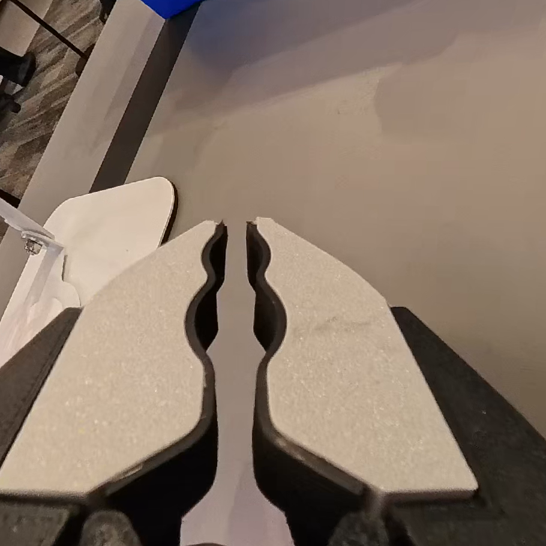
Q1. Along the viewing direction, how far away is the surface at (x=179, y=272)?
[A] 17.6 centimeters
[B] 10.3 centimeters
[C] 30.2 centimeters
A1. B

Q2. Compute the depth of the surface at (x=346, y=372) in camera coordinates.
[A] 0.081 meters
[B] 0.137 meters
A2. A

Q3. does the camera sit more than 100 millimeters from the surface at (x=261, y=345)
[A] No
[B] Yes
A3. B

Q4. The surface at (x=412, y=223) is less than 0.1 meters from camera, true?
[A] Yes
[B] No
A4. B

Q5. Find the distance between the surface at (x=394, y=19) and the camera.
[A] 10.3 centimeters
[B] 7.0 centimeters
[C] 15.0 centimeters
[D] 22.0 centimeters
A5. D

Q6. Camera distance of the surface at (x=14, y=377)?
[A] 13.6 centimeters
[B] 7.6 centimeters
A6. B

